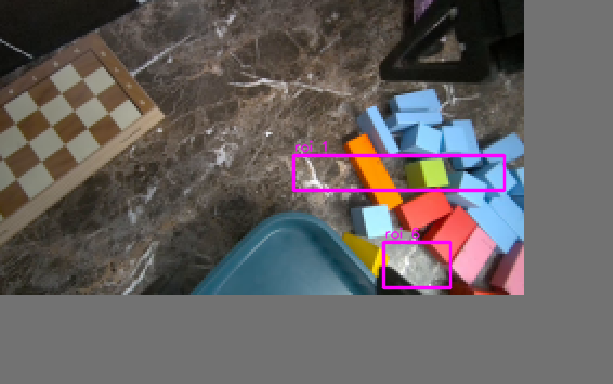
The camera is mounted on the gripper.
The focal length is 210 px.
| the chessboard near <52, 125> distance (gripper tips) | 28 cm. |
